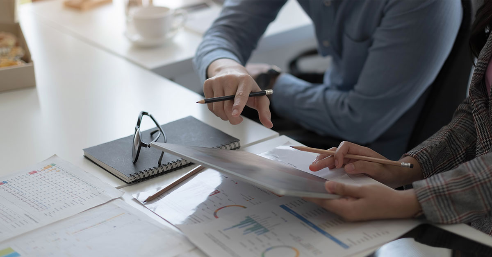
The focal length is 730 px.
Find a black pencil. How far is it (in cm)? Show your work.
Pixel: (233, 97)
Edges: (196, 102), (273, 91)
Apparent span = √((273 - 196)² + (102 - 91)²) = 78 px
Physical span ≈ 11.3 cm
Distance from the camera = focal length · physical span / apparent span = 730 · 11.3 / 78 = 105.8 cm
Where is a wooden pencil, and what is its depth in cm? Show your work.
Pixel: (354, 156)
Edges: (290, 146), (413, 166)
Apparent span = √((413 - 290)² + (166 - 146)²) = 125 px
Physical span ≈ 16.4 cm
Distance from the camera = focal length · physical span / apparent span = 730 · 16.4 / 125 = 95.8 cm
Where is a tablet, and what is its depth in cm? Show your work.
Pixel: (253, 170)
Edges: (152, 142), (339, 197)
Apparent span = √((339 - 152)² + (197 - 142)²) = 195 px
Physical span ≈ 23.8 cm
Distance from the camera = focal length · physical span / apparent span = 730 · 23.8 / 195 = 89.1 cm
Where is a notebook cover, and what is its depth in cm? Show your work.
Pixel: (151, 156)
Edges: (89, 158), (238, 139)
Apparent span = √((238 - 89)² + (158 - 139)²) = 150 px
Physical span ≈ 21.7 cm
Distance from the camera = focal length · physical span / apparent span = 730 · 21.7 / 150 = 105.6 cm
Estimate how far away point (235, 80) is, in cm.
108.7
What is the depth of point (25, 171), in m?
1.00
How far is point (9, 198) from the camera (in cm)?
94.1
